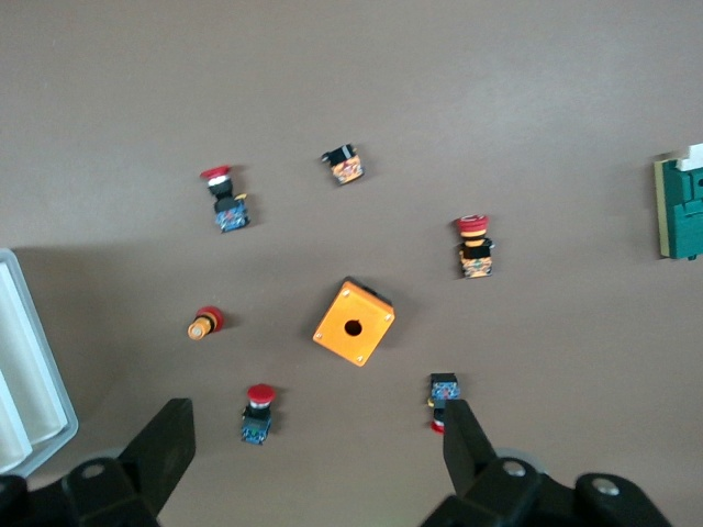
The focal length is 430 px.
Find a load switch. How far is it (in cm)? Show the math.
Position in the image: (679, 209)
Opposite edges: (678, 159), (678, 258)
Span in pixels = 258 - 159 = 99 px
Actual span ~ 12.0 cm
Distance = focal length * actual span / span in pixels = 430 * 12.0 / 99 = 52.1 cm
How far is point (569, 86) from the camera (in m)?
0.50
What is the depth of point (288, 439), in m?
0.62
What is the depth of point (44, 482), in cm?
66.2
